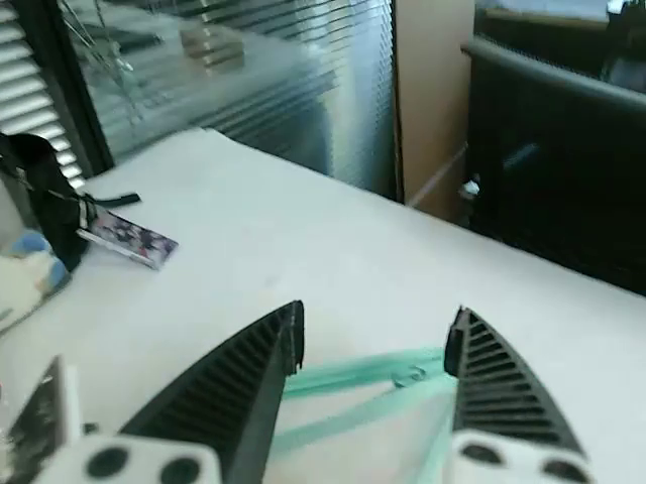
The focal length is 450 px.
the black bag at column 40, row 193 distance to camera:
46cm.
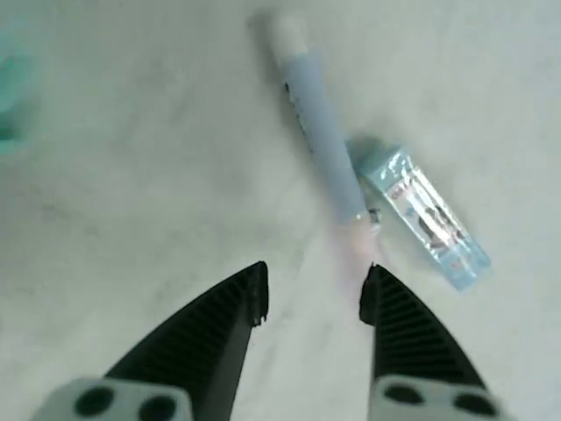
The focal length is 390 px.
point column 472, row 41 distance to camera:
15cm.
